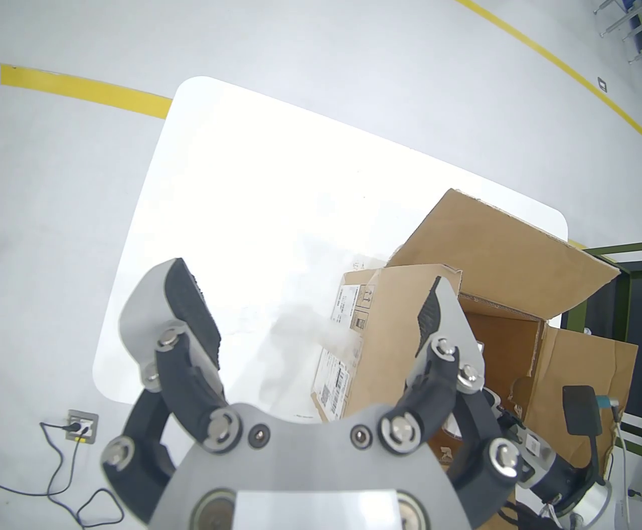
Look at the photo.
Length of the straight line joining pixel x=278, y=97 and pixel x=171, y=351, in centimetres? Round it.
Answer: 131 centimetres
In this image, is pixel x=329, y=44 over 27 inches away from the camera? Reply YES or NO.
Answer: YES
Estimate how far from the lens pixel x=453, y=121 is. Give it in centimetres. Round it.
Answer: 130 centimetres
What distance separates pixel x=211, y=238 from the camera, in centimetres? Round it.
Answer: 42 centimetres
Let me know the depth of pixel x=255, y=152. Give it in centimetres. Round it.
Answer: 44 centimetres
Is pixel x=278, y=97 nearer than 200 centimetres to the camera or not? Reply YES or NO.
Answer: YES
